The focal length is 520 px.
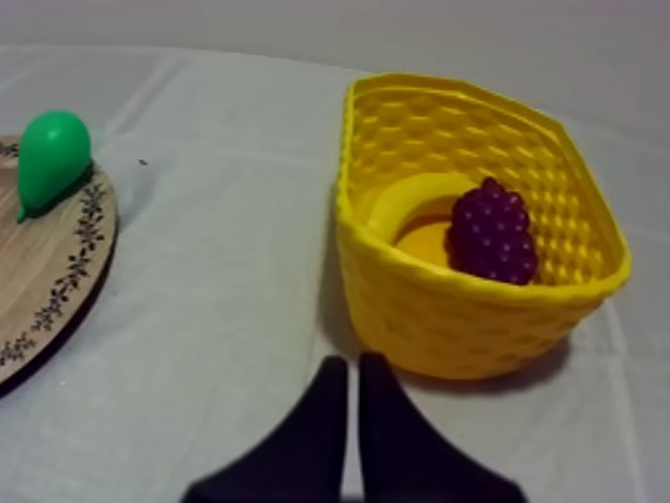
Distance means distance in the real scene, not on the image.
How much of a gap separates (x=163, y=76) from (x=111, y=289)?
1.046ft

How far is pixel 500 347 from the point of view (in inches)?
10.84

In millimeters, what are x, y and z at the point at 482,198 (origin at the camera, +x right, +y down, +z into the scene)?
(111, -40, 383)

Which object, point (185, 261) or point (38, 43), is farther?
point (38, 43)

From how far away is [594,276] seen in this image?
30.8 centimetres

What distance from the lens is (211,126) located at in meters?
0.490

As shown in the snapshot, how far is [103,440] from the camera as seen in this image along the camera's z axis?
258mm

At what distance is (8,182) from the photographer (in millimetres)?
397

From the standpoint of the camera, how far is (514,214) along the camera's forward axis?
36.9 centimetres

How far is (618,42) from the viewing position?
56.7 centimetres

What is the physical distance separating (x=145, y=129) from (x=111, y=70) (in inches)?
5.98

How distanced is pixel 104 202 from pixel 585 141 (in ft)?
1.767

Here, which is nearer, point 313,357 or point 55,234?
point 313,357

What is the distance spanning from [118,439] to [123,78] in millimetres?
436

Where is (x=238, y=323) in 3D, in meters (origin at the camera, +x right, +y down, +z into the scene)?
(-0.062, 0.046, 0.330)

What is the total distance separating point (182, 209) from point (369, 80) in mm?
175

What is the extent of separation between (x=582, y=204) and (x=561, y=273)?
2.08 inches

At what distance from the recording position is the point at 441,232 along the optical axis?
0.414m

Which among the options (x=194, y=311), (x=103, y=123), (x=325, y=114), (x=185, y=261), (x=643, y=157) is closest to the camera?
(x=194, y=311)

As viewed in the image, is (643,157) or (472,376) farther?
(643,157)

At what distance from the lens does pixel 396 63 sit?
2.026 ft

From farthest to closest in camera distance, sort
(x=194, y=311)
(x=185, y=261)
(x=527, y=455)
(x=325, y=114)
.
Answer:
(x=325, y=114)
(x=185, y=261)
(x=194, y=311)
(x=527, y=455)

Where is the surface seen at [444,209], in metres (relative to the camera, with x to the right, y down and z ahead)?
(0.088, -0.034, 0.412)
